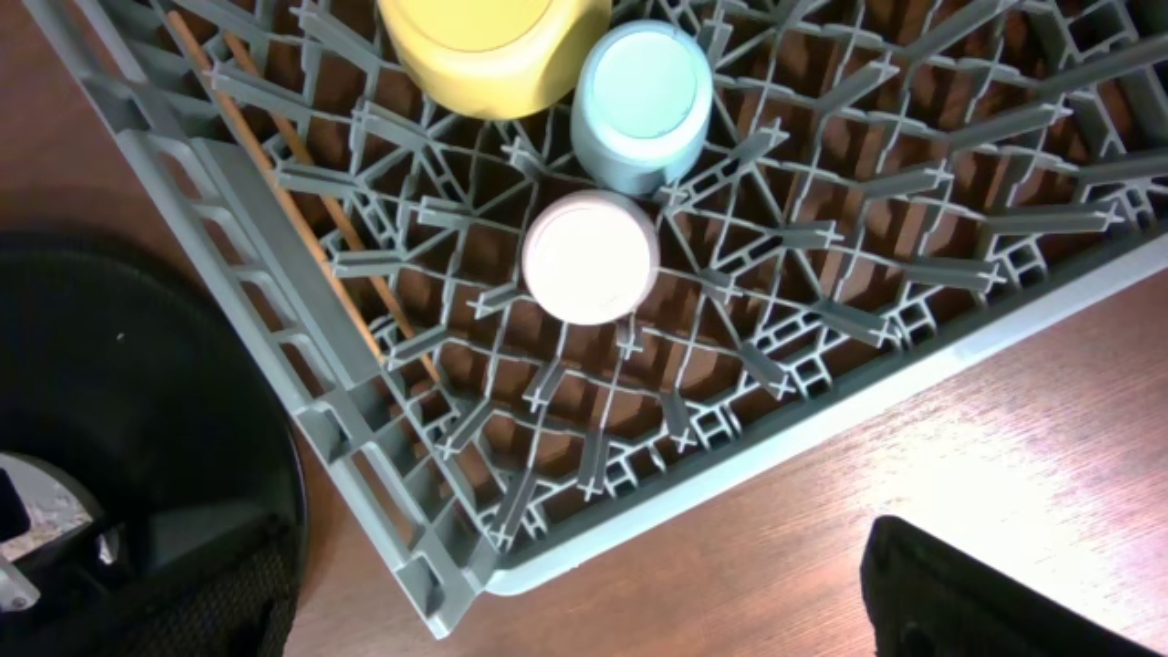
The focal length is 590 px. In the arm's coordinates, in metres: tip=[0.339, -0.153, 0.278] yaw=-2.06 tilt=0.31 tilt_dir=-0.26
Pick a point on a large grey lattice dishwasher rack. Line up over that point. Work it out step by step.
Large grey lattice dishwasher rack: pixel (878, 252)
Spot straight below the gripper: (614, 329)
Error right in the image ≈ 0.158 m
Error up in the image ≈ 0.047 m
Image right, in the arm's axes = (cos(yaw), sin(yaw)) = (cos(-2.06), sin(-2.06)) = (-0.470, -0.883)
Image up, in the arm's axes = (-sin(yaw), cos(yaw)) = (0.883, -0.470)
Move = error right × image right + error up × image up = 0.158 × (-0.470, -0.883) + 0.047 × (0.883, -0.470) = (-0.033, -0.162) m
Target = tip + move = (0.339, -0.153) + (-0.033, -0.162) = (0.306, -0.315) m
Length of the move = √((-0.033)² + (-0.162)²) = 0.165 m
Lined up already (within 0.02 m)? 0.165 ≥ 0.02, so no
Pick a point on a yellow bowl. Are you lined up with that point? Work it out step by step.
Yellow bowl: pixel (493, 53)
Spot straight below the gripper: (614, 329)
Error right in the image ≈ -0.054 m
Error up in the image ≈ 0.136 m
Image right, in the arm's axes = (cos(yaw), sin(yaw)) = (cos(-2.06), sin(-2.06)) = (-0.470, -0.883)
Image up, in the arm's axes = (-sin(yaw), cos(yaw)) = (0.883, -0.470)
Move = error right × image right + error up × image up = -0.054 × (-0.470, -0.883) + 0.136 × (0.883, -0.470) = (0.145, -0.016) m
Target = tip + move = (0.339, -0.153) + (0.145, -0.016) = (0.484, -0.169) m
Length of the move = √(0.145² + (-0.016)²) = 0.146 m
Lined up (within 0.02 m)? 0.146 ≥ 0.02, so no
